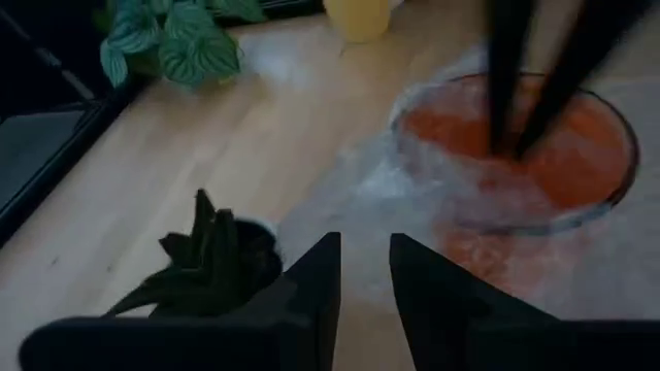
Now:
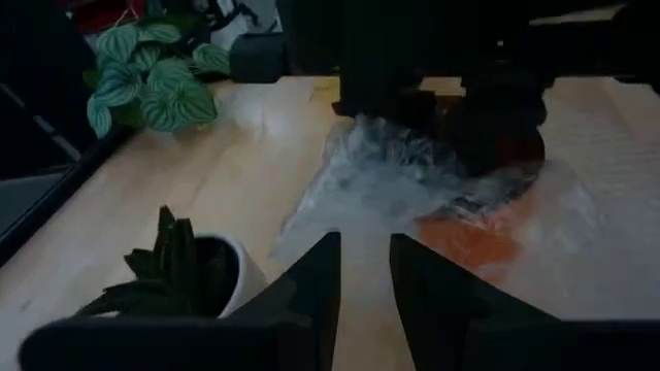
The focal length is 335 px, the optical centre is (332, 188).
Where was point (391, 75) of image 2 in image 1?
moved
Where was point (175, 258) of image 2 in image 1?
[218, 251]
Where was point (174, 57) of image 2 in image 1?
[193, 0]
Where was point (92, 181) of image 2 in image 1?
[109, 134]
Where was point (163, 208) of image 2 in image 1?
[199, 194]
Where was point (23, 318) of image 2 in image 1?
[54, 274]
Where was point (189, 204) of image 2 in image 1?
[210, 170]
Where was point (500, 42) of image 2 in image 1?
moved
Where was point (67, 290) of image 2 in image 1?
[94, 249]
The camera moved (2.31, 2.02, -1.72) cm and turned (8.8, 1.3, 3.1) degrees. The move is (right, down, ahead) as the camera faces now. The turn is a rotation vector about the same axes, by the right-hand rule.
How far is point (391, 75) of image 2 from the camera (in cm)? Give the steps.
Same point in image 1: it moved, so can't triangulate
Estimated depth ≈ 11.7 cm
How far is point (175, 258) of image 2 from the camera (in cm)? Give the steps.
Same point in image 1: (218, 251)
Lens distortion: small
Corrected for the turn = (218, 251) rotated by (-8.8, -1.3, -3.1) degrees = (209, 314)
Shift in y = 314 − 258 = 56 px
Pixels from centre = 314 − 188 = 126 px
Depth = (focal length × move down − pixels from centre × move ahead) / shift = (335 × 2.02 − 126 × (-1.72)) / 56 = (676.7 − (-216.72)) / 56 = 893.42 / 56 = 16.0 cm
